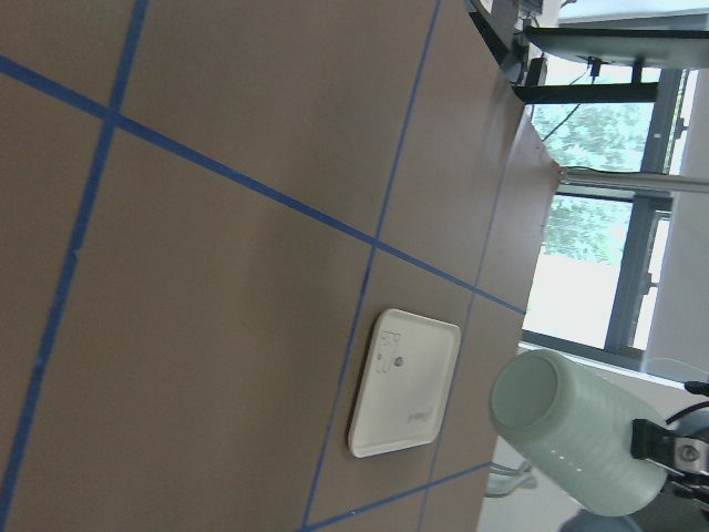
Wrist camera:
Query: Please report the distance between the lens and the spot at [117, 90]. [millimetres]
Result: 387mm
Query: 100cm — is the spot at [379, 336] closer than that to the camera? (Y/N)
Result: Y
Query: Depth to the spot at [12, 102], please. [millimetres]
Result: 333mm
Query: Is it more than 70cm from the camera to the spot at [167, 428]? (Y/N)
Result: N
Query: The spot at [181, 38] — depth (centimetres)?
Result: 42.0cm
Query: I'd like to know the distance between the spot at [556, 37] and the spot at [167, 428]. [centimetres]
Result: 88.9cm
